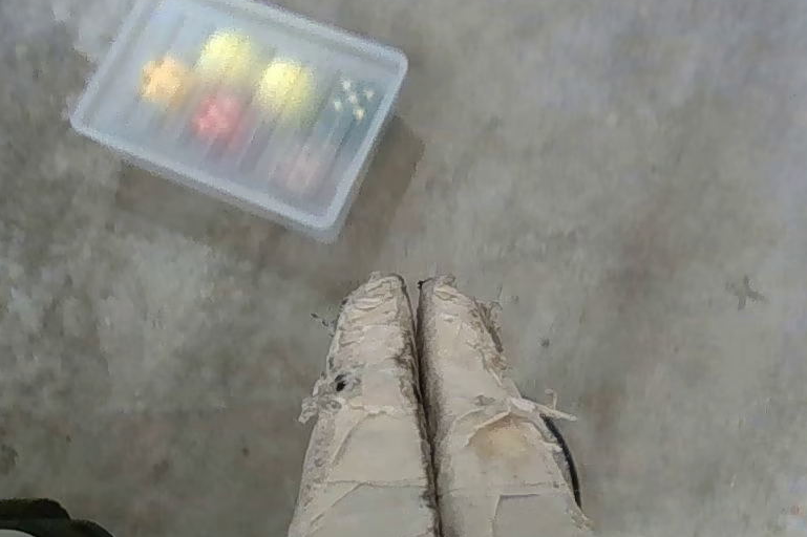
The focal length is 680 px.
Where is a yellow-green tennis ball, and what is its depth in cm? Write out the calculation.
Pixel: (228, 63)
Edge pixels: (198, 56), (254, 56)
Size in pixels = 254 - 198 = 56 px
Physical size ≈ 5.3 cm
Distance = focal length · physical size / size in pixels = 680 · 5.3 / 56 = 64.4 cm
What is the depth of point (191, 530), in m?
0.61
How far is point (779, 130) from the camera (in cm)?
64.0
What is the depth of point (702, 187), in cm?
63.5
